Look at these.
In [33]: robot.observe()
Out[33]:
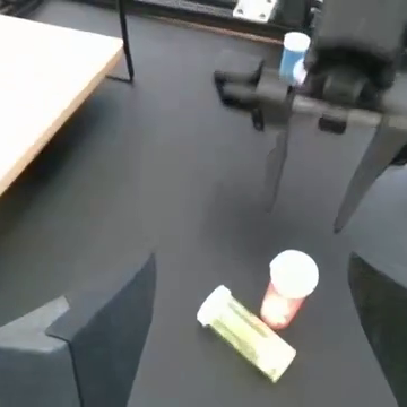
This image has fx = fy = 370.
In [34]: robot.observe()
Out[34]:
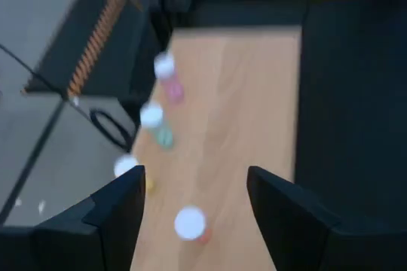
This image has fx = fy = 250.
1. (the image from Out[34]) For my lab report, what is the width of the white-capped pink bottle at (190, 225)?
Just about 1.0 inches.
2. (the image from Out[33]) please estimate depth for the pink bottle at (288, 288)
Its depth is about 8.1 inches.
